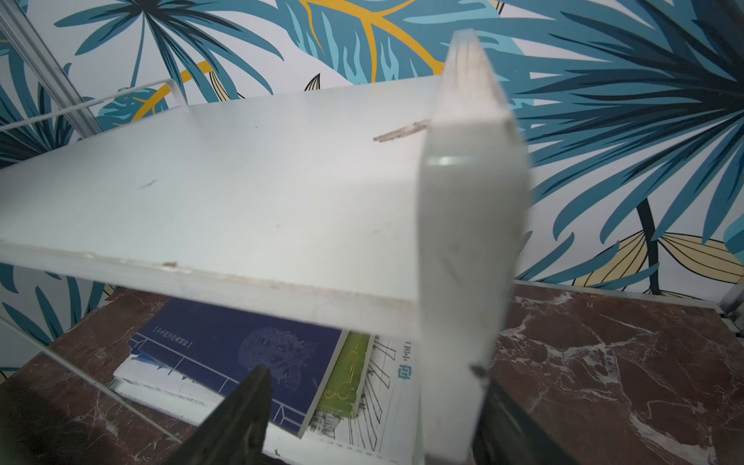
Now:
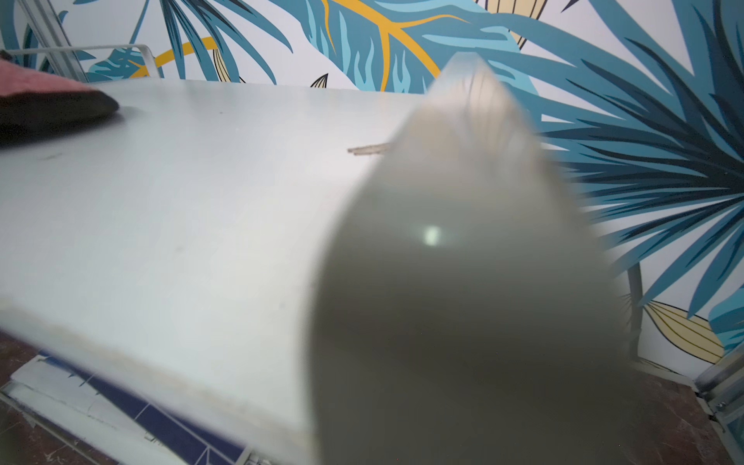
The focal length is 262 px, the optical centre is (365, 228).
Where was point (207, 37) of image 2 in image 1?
[202, 62]
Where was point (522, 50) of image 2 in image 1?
[501, 14]
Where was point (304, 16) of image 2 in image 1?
[289, 23]
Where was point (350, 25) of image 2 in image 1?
[333, 23]
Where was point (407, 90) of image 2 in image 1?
[397, 74]
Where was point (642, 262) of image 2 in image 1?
[649, 197]
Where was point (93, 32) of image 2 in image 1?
[98, 78]
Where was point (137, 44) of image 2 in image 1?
[139, 81]
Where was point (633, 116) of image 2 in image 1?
[619, 56]
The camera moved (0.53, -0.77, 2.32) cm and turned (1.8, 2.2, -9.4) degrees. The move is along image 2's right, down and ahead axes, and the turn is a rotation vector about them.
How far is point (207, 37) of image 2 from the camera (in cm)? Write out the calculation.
Match in image 1: (202, 62)
Lens distortion: small, but non-square pixels can throw off triangulation
Depth ~ 41.9 cm
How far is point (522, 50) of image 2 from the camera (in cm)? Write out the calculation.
Match in image 1: (501, 14)
Lens distortion: small, but non-square pixels can throw off triangulation
Depth ~ 29.5 cm
